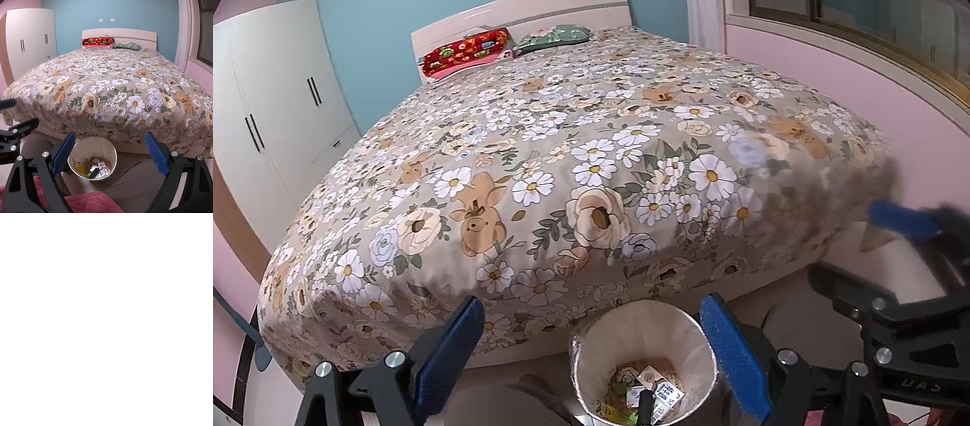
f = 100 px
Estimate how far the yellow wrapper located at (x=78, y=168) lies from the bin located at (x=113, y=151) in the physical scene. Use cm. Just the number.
23.4

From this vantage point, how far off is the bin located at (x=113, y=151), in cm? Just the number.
49.4

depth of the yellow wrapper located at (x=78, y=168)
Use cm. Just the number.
49.5

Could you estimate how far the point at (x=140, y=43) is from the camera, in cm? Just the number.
184.4

